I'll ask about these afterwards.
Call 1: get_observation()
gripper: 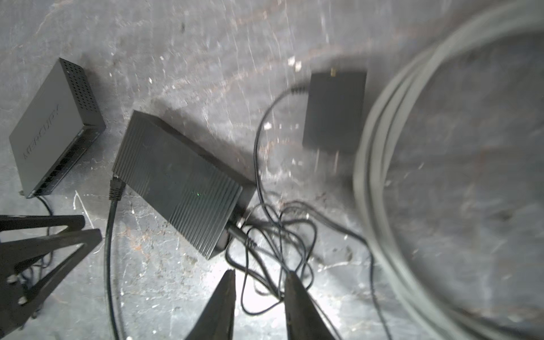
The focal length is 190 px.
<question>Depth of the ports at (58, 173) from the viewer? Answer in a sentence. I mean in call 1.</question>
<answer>The depth is 26.7 cm.</answer>
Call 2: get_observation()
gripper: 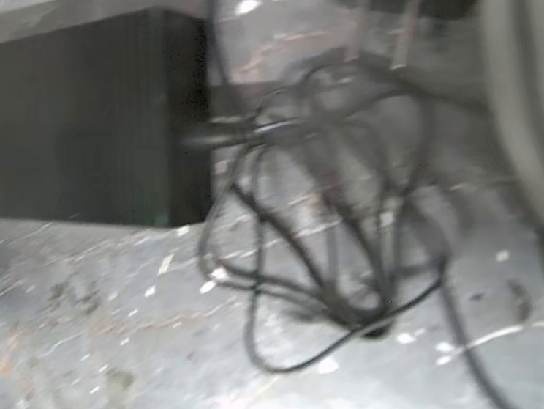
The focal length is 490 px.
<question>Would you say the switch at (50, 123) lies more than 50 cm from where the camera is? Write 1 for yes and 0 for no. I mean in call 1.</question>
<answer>0</answer>
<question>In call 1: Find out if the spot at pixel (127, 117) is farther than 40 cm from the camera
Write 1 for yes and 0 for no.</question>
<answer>0</answer>
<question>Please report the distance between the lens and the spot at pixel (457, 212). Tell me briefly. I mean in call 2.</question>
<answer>14.3 cm.</answer>
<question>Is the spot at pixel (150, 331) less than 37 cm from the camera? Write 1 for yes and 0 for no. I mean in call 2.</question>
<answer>1</answer>
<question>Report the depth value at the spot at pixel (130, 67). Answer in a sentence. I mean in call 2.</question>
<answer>That's 15.2 cm.</answer>
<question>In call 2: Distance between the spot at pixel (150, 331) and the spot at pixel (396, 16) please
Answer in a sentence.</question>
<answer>They're about 13.8 cm apart.</answer>
